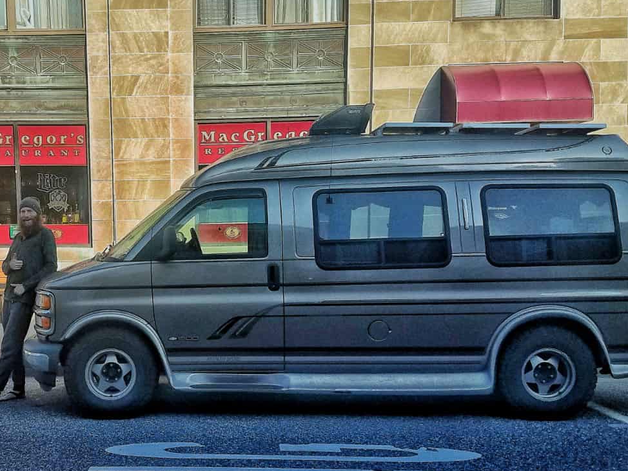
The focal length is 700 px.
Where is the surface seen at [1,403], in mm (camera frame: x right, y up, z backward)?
(-2920, -1566, -6435)

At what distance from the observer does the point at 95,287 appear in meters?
5.73

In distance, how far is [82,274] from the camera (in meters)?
5.76

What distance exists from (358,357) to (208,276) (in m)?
1.42

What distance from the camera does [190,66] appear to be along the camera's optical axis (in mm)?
12078

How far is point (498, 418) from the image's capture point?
5857 mm

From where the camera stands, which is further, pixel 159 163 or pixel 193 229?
pixel 159 163

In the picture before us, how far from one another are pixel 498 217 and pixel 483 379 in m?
1.35

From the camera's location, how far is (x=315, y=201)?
19.3ft

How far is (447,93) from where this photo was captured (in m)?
11.2

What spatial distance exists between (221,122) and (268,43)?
158 cm

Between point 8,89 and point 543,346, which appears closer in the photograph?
point 543,346

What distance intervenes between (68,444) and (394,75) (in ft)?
28.3

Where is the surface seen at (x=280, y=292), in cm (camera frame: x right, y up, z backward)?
(-28, -47, -575)

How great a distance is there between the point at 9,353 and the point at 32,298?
0.55 m

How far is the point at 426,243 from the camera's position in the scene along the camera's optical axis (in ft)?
19.0

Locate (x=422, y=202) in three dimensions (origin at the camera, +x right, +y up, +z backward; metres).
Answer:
(0.91, 0.27, -5.85)

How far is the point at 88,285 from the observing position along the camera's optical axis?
5.73 metres

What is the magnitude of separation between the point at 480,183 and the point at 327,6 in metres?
7.48

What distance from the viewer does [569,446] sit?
5053mm

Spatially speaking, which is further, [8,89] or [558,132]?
[8,89]
